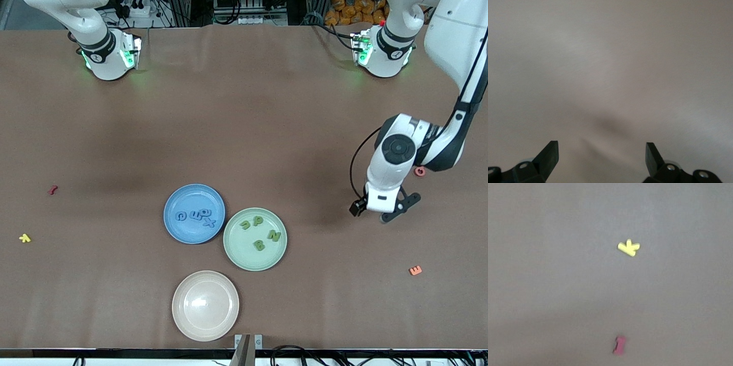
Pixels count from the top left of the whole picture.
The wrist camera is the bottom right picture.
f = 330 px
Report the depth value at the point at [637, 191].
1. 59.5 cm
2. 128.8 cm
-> 1.
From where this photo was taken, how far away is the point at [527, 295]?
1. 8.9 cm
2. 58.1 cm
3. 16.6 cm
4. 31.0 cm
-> 2.
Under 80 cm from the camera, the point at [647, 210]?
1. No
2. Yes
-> 2.
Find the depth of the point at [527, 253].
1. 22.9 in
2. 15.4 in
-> 1.
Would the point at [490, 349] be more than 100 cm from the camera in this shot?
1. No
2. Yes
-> 1.
